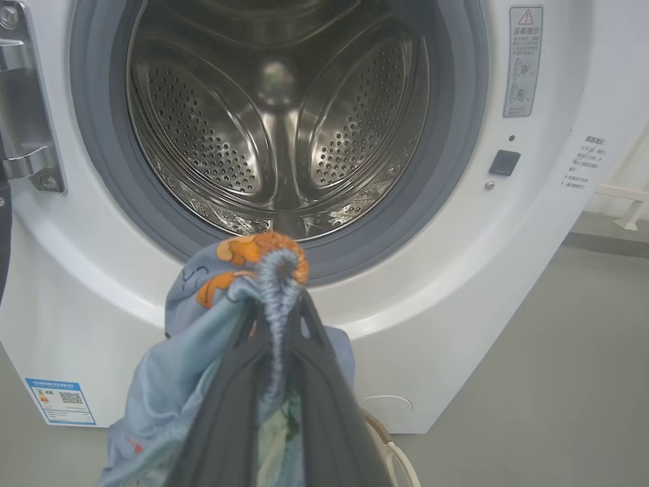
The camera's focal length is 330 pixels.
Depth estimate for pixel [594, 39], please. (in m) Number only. 0.250
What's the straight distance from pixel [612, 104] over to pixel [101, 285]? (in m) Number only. 0.470
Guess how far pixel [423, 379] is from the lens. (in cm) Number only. 45.6
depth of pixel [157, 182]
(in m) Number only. 0.301
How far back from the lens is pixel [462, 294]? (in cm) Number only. 37.4
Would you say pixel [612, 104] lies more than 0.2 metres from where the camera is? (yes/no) Yes
